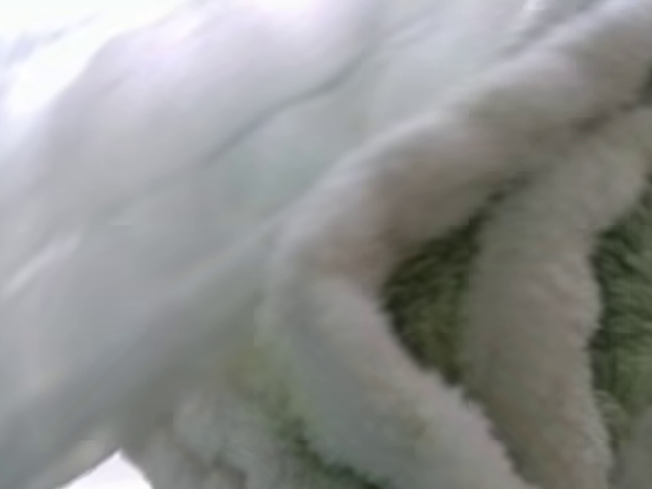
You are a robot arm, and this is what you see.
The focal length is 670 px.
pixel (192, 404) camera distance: 2.6 in
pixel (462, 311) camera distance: 2.3 in
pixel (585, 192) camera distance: 2.3 in
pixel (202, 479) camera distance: 2.5 in
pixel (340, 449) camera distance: 2.2 in
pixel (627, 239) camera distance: 2.4 in
